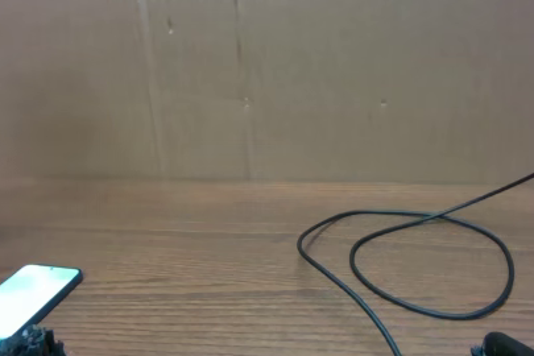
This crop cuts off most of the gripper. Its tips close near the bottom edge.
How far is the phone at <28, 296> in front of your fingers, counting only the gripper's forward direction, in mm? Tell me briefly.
Estimated 260 millimetres.

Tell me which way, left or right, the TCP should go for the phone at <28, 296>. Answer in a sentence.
For the phone at <28, 296>, it's left.

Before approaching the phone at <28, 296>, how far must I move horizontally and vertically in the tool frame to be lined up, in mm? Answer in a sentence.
Move the gripper 238 millimetres left and 188 millimetres down.

